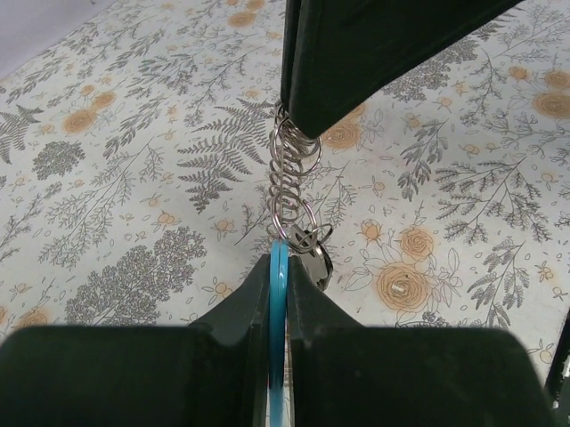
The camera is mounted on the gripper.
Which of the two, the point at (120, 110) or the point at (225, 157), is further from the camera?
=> The point at (120, 110)
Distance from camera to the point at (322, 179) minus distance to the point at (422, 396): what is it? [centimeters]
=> 30 cm
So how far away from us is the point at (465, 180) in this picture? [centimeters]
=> 31 cm
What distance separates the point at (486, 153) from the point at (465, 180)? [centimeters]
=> 4 cm
